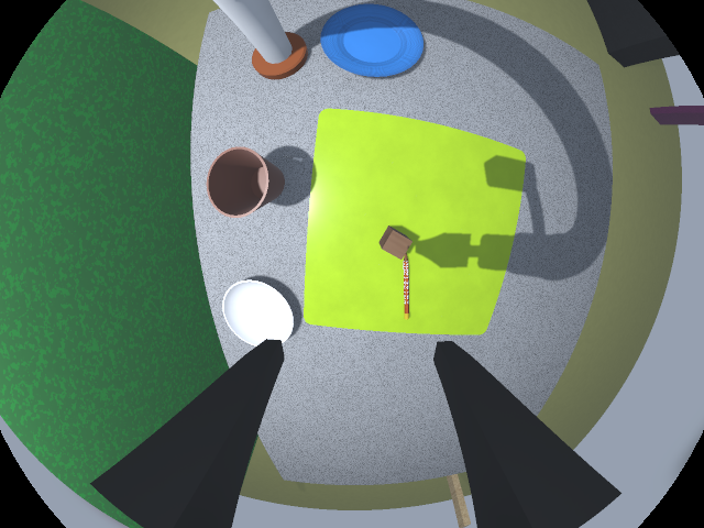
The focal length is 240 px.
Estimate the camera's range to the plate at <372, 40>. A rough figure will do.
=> About 27 cm from the camera.
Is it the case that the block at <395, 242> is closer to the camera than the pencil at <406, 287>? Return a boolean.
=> true
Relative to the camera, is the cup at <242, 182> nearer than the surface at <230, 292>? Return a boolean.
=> true
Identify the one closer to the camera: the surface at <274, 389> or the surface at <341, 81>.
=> The surface at <341, 81>, by the look of it.
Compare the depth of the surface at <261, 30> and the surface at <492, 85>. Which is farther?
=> The surface at <492, 85> sits farther back.
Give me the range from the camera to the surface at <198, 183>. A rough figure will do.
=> 34 cm or so.
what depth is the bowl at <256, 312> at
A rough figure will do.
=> It's 41 cm away.
